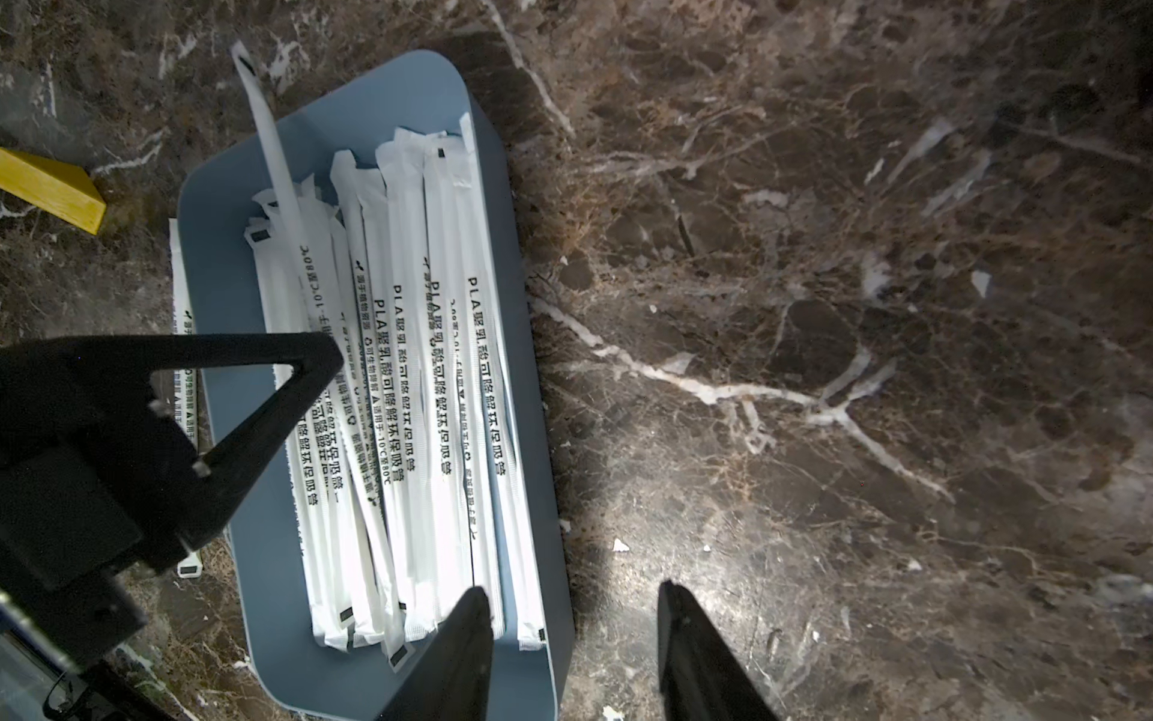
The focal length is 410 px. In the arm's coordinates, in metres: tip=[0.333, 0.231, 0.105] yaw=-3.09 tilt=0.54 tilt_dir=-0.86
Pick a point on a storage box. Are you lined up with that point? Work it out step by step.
Storage box: at (414, 94)
Going straight down, the gripper lands at: (645, 482)
Error right in the picture ≈ -0.096 m
Error up in the picture ≈ 0.159 m
Picture right, in the arm's axes = (cos(yaw), sin(yaw)) = (cos(-3.09), sin(-3.09)) = (-0.999, -0.052)
Picture up, in the arm's axes = (-sin(yaw), cos(yaw)) = (0.052, -0.999)
Move = error right * picture right + error up * picture up = -0.096 * (-0.999, -0.052) + 0.159 * (0.052, -0.999) = (0.104, -0.154) m
Target = tip + move = (0.333, 0.231) + (0.104, -0.154) = (0.437, 0.077) m
Length of the move = sqrt(0.104^2 + (-0.154)^2) = 0.186 m
Lined up (within 0.02 m)? 0.186 >= 0.02, so no
